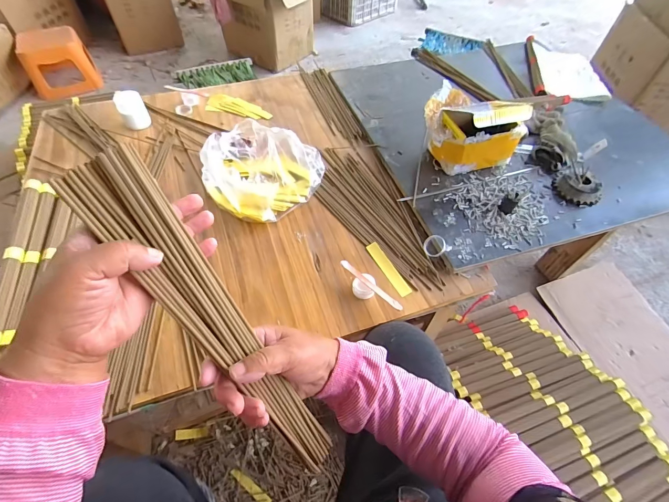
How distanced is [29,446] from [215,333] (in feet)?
0.400

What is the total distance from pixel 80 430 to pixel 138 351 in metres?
0.278

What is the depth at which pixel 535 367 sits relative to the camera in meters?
0.843

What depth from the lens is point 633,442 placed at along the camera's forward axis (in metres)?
0.682

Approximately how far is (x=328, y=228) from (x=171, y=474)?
1.453 ft

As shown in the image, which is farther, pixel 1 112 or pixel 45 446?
pixel 1 112

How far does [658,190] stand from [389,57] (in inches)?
62.23

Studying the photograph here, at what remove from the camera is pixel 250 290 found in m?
0.549

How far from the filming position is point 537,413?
2.285 feet

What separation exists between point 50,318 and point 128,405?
0.974 feet

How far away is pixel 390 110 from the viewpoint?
82.7cm

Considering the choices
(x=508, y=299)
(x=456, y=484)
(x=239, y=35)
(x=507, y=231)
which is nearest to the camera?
(x=456, y=484)

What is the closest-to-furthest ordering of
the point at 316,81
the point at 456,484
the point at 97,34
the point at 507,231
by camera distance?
the point at 456,484, the point at 507,231, the point at 316,81, the point at 97,34

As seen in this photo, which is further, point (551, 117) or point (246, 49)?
point (246, 49)

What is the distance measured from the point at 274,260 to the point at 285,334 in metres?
0.283

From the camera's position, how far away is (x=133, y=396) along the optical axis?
44.5 centimetres

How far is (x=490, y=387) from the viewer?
0.786 metres

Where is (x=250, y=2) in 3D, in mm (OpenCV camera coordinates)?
(-396, -1175, 1595)

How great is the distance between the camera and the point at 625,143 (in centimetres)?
81.0

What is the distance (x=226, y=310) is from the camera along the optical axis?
28.2 centimetres

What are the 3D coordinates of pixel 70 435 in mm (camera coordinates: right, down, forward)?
(-171, 119, 218)

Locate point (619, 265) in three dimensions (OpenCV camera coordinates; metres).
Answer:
(0.935, 0.049, 1.108)

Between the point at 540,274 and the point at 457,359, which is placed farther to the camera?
the point at 540,274
